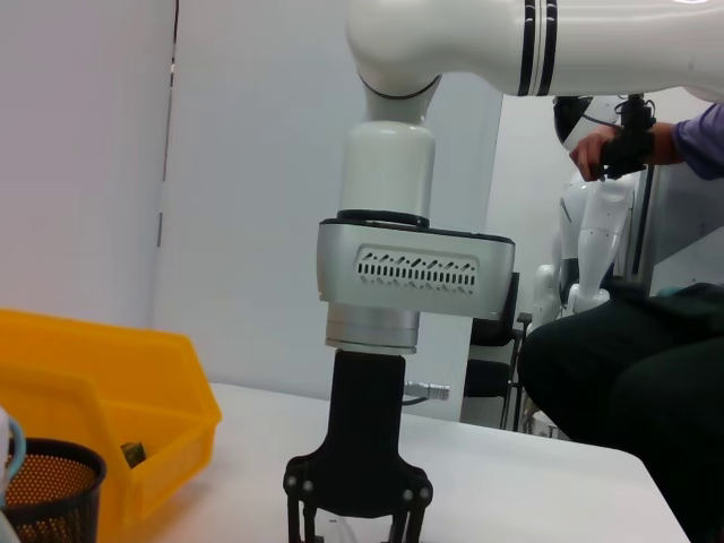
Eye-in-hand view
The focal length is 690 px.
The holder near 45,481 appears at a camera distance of 35.4 centimeters.
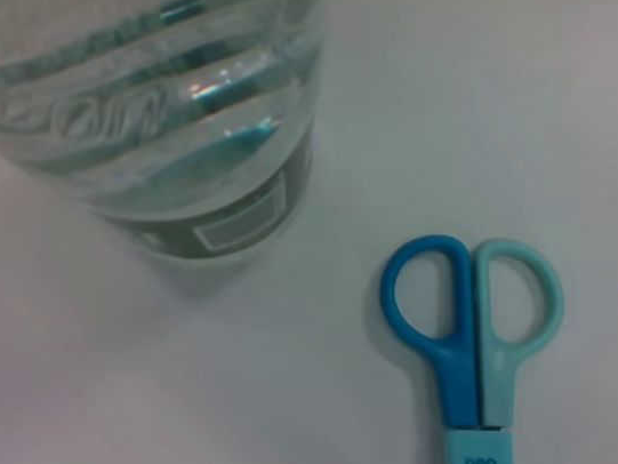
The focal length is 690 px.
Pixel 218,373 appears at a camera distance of 20.1 centimeters.
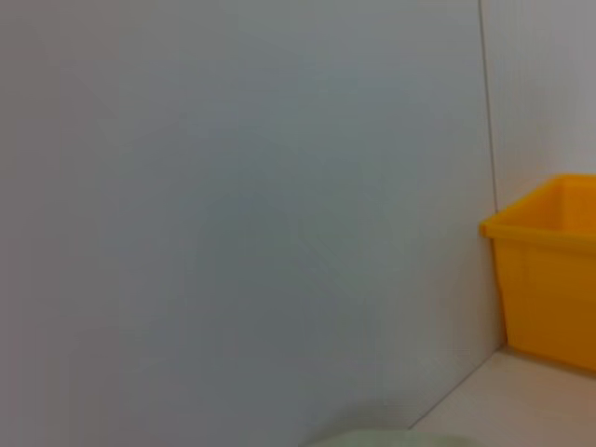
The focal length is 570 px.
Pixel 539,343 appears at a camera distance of 46.3 centimeters.
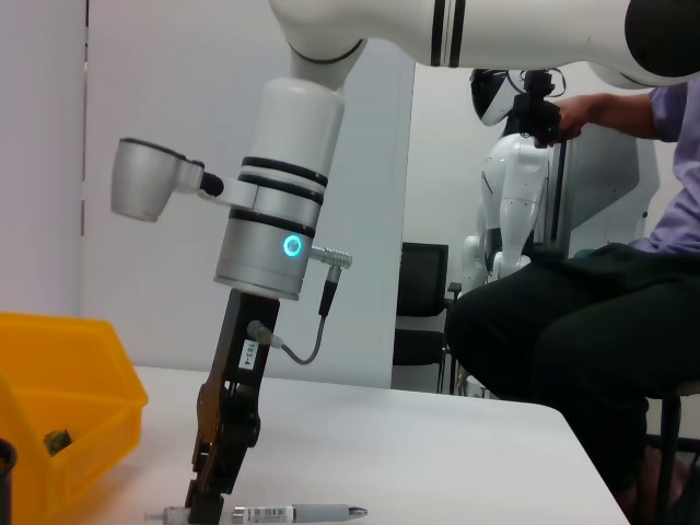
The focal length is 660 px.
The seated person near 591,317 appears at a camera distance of 102.1 centimeters.
